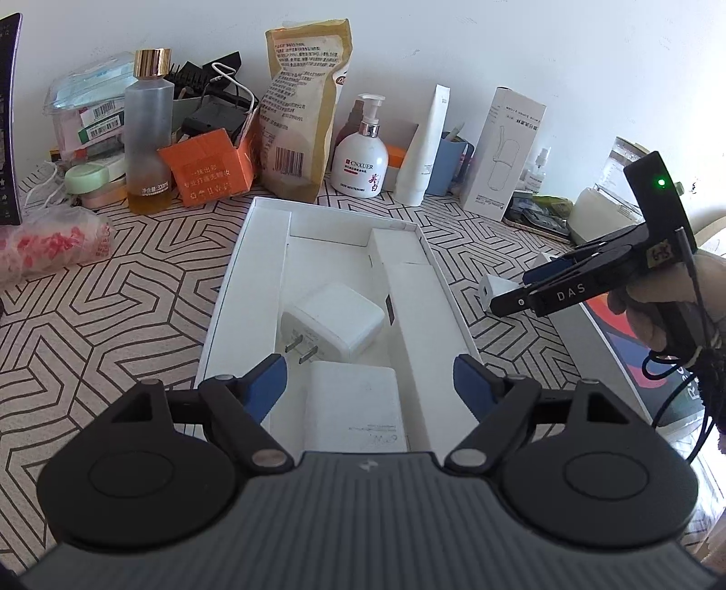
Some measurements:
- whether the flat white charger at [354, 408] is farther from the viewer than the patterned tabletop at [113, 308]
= no
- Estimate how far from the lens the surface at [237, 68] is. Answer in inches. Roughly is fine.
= 17
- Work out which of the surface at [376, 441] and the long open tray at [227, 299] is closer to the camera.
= surface at [376, 441]
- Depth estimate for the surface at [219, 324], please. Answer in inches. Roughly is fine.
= 7
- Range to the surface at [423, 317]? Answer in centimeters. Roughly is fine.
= 24
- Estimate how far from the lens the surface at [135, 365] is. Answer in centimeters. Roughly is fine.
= 18
